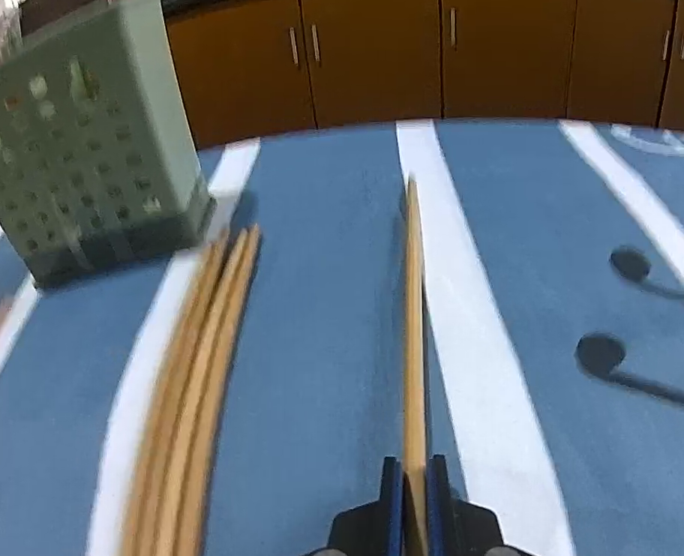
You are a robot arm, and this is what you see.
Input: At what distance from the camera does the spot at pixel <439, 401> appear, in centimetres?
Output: That's 15.3 centimetres.
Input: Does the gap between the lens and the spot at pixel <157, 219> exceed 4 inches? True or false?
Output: True
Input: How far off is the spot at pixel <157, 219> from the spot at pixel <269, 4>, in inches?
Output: About 45.5 inches, straight-line.
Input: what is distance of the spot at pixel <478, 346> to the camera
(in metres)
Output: Around 0.170 metres.
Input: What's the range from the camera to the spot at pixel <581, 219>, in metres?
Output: Somewhere near 0.231 metres.
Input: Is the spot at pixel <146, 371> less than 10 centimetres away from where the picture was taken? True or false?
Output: False
